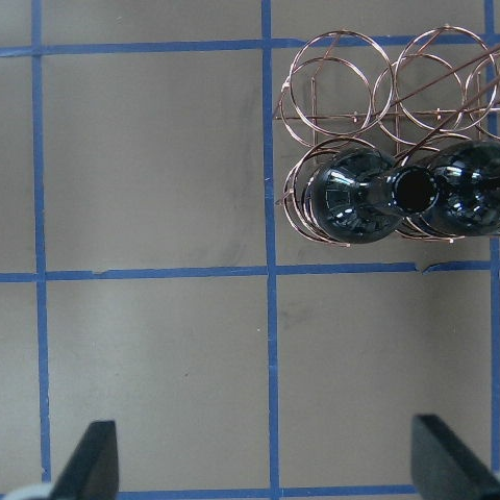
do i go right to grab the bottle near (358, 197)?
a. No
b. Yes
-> b. Yes
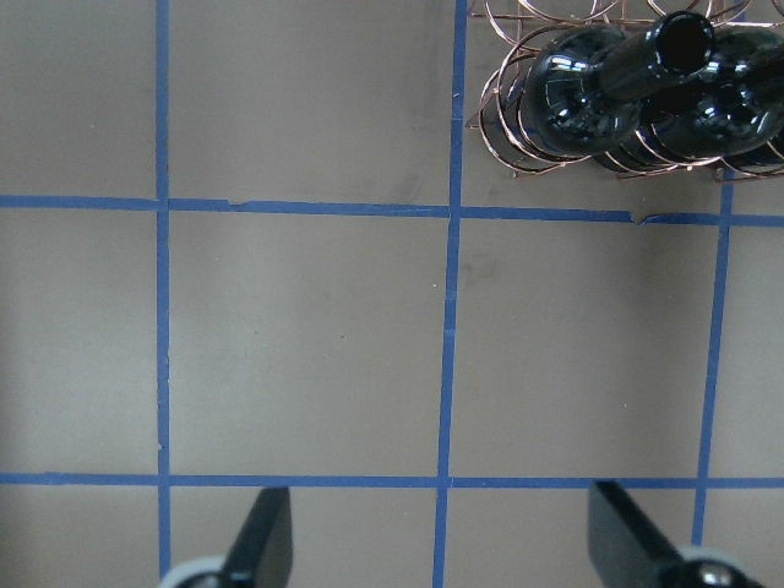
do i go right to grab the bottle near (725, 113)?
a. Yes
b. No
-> a. Yes
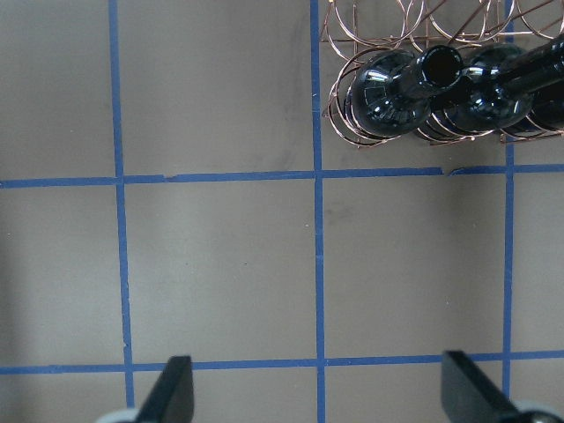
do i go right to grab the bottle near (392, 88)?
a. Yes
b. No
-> a. Yes
